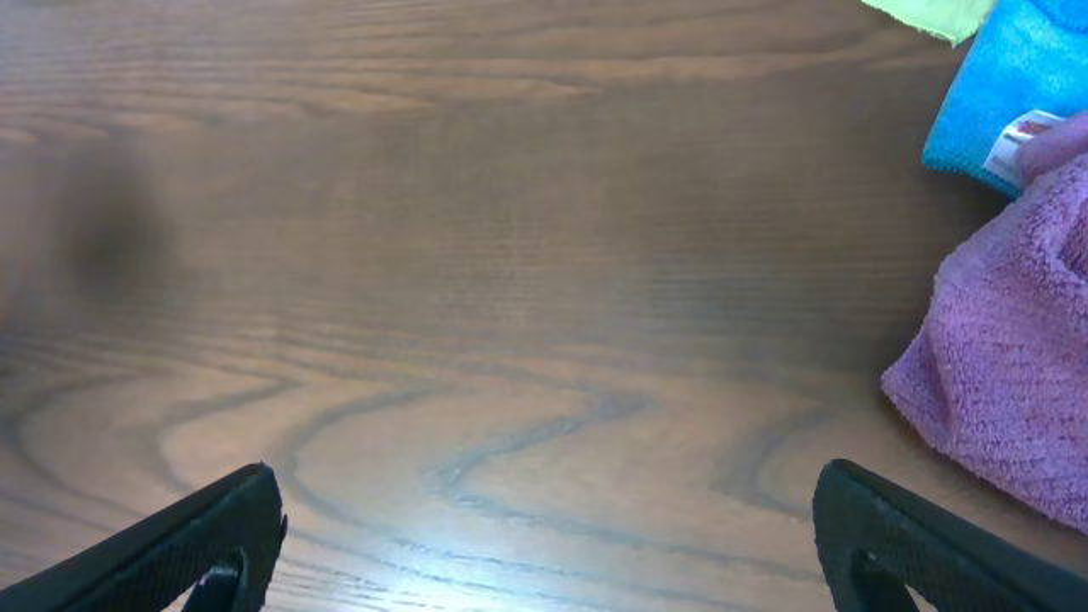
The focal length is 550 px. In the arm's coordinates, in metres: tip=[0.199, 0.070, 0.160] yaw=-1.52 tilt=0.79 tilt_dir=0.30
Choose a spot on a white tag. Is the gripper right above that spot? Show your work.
White tag: at (1032, 121)
Where the gripper would land: (628, 498)
Offset right in the image ~ 0.190 m
Offset up in the image ~ 0.162 m
Image right, in the arm's axes = (cos(yaw), sin(yaw)) = (cos(-1.52), sin(-1.52)) = (0.051, -0.999)
Image up, in the arm's axes = (-sin(yaw), cos(yaw)) = (0.999, 0.051)
Move = offset right * image right + offset up * image up = 0.190 * (0.051, -0.999) + 0.162 * (0.999, 0.051) = (0.172, -0.182) m
Goal = tip + move = (0.199, 0.070) + (0.172, -0.182) = (0.371, -0.112) m
Distance to move = sqrt(0.172**2 + (-0.182)**2) = 0.250 m
Lined up (within 0.02 m)? 0.250 >= 0.02, so no
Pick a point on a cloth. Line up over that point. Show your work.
Cloth: at (988, 379)
Where the gripper would land: (628, 498)
Offset right in the image ~ 0.142 m
Offset up in the image ~ 0.044 m
Image right, in the arm's axes = (cos(yaw), sin(yaw)) = (cos(-1.52), sin(-1.52)) = (0.051, -0.999)
Image up, in the arm's axes = (-sin(yaw), cos(yaw)) = (0.999, 0.051)
Move = offset right * image right + offset up * image up = 0.142 * (0.051, -0.999) + 0.044 * (0.999, 0.051) = (0.051, -0.140) m
Goal = tip + move = (0.199, 0.070) + (0.051, -0.140) = (0.250, -0.070) m
Distance to move = sqrt(0.051**2 + (-0.140)**2) = 0.149 m
Lined up before the move (within 0.02 m)? 0.149 >= 0.02, so no
